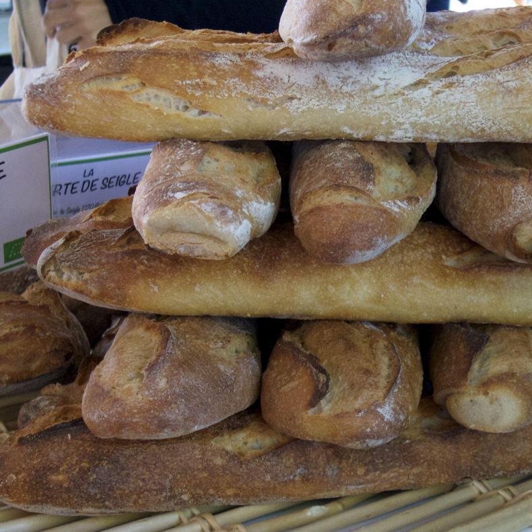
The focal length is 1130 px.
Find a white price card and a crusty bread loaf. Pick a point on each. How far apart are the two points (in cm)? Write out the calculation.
White price card: at (94, 180), depth: about 101.6 cm
Crusty bread loaf: at (347, 93), depth: about 76.3 cm
Difference in the image plane: about 23.1 cm
Depth difference = 101.6 - 76.3 = 25.3 cm
Straight-line distance = sqrt(difference in the image plane^2 + depth difference^2) = sqrt(23.1^2 + 25.3^2) = 34.3 cm
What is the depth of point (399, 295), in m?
0.81
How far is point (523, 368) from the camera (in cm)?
78.9
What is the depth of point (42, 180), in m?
0.97
